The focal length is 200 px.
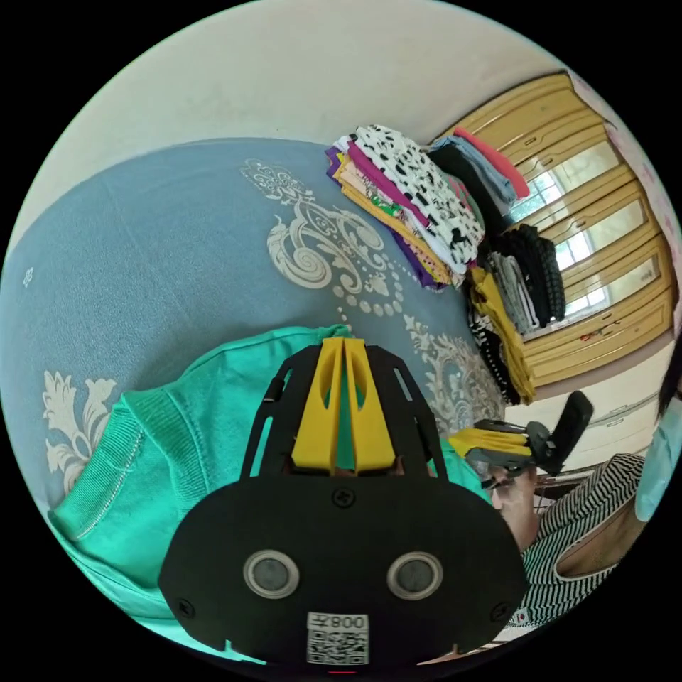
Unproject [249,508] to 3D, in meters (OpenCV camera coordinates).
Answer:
(-0.027, 0.046, 0.043)

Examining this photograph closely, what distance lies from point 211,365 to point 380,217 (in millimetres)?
575

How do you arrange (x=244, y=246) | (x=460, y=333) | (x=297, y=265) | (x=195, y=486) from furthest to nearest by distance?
(x=460, y=333), (x=297, y=265), (x=244, y=246), (x=195, y=486)

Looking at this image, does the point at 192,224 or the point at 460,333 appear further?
the point at 460,333

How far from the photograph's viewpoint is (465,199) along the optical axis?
0.729 metres

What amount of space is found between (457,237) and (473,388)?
0.463 meters

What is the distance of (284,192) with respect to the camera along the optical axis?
364 millimetres

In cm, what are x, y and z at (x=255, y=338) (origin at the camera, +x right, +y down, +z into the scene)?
(-11.2, -1.2, 23.8)

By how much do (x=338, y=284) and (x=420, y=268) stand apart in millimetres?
333

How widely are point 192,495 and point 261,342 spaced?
0.644 ft

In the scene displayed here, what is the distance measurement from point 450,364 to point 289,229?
520 millimetres

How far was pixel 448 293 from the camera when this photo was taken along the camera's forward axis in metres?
0.679

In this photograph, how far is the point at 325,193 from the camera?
0.448 m

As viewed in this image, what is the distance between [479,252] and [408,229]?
812 mm

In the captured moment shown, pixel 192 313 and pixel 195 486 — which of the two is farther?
pixel 192 313

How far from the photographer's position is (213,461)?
0.550ft

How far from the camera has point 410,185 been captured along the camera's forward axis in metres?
0.408

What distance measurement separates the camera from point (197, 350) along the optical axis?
0.661 feet

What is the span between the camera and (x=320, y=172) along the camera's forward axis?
0.479 metres

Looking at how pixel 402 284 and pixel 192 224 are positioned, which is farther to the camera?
pixel 402 284

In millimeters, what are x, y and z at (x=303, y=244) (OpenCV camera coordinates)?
(-77, -196, 348)

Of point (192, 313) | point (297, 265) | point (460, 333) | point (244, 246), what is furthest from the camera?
point (460, 333)

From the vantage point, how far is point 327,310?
332mm
